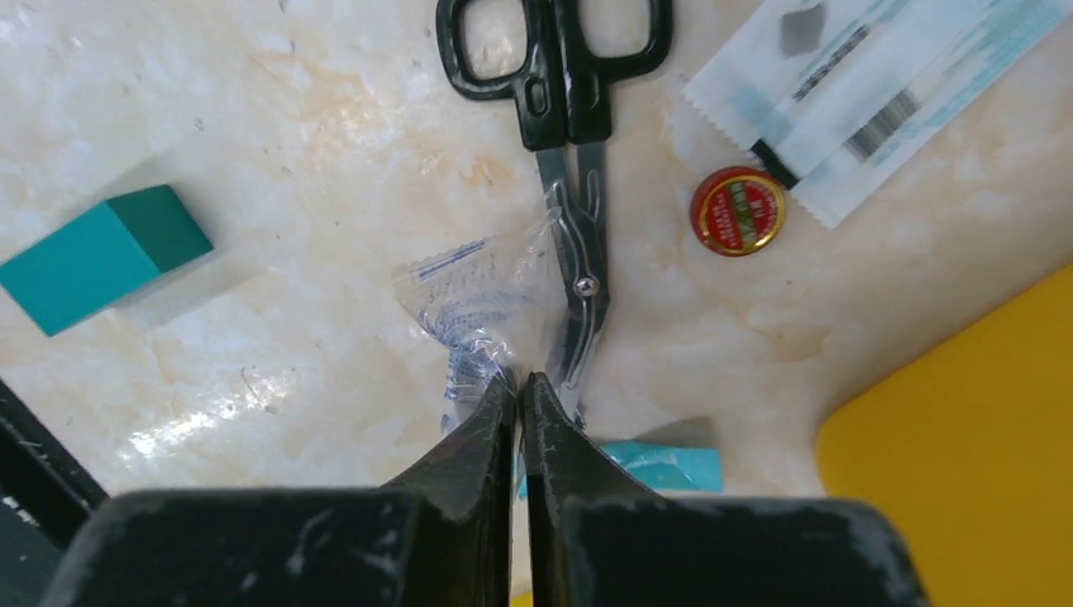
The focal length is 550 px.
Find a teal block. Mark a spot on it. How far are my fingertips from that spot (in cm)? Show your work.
Where the fingertips would meet: at (522, 382), depth ≈ 14.9 cm
Teal block: at (136, 237), depth ≈ 15.4 cm
Ahead = object depth - fingertip depth = 15.4 - 14.9 = 0.5 cm
Right of the fingertips ≈ -11.0 cm
Down from the fingertips ≈ -4.0 cm
Straight-line distance = sqrt(ahead^2 + right^2 + down^2) = sqrt(0.5^2 + (-11.0)^2 + (-4.0)^2) = 11.7 cm
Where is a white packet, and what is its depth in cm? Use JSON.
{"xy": [839, 79], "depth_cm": 14.5}
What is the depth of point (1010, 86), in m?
0.144
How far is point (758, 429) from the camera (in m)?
0.192
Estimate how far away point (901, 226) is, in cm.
16.0
